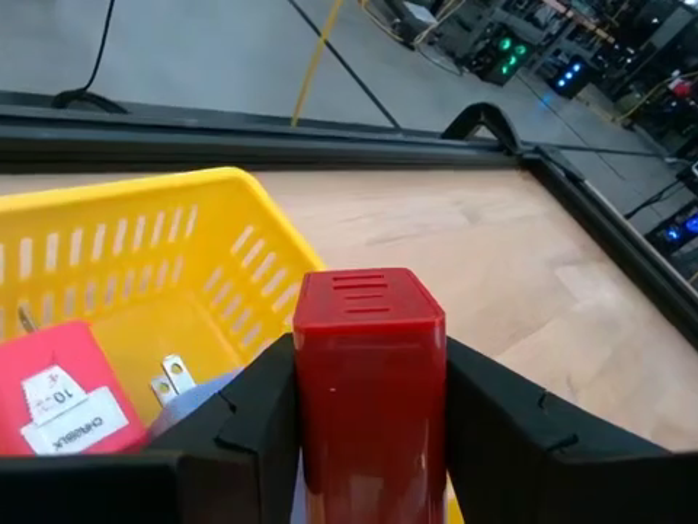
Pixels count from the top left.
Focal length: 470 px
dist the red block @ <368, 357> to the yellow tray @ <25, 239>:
107 mm
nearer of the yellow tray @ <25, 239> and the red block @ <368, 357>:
the red block
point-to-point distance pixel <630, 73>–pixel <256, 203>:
6342 mm
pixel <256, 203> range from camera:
171 mm
